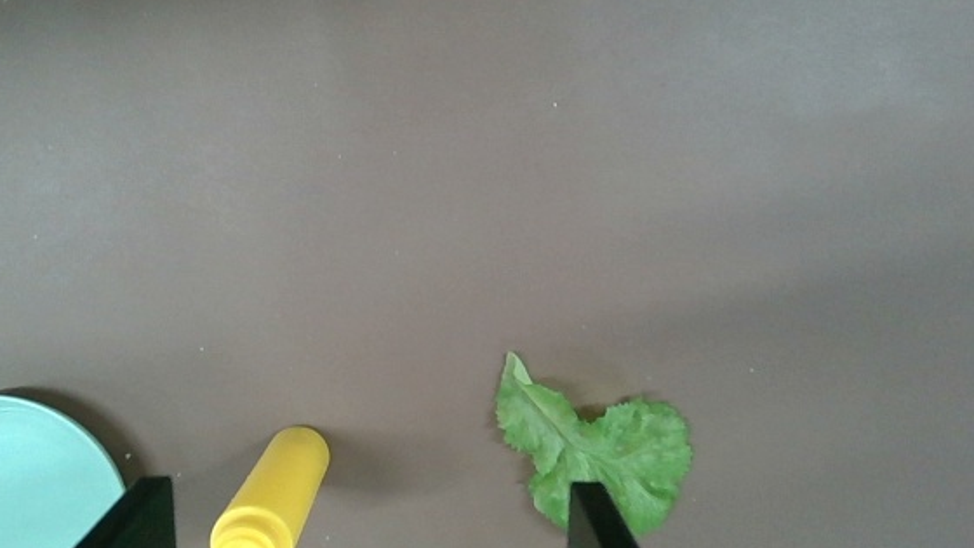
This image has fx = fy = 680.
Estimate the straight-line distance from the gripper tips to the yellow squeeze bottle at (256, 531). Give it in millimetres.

Approximately 246 millimetres.

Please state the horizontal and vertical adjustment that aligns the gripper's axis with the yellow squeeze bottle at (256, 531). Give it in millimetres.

Left by 80 millimetres; down by 120 millimetres.

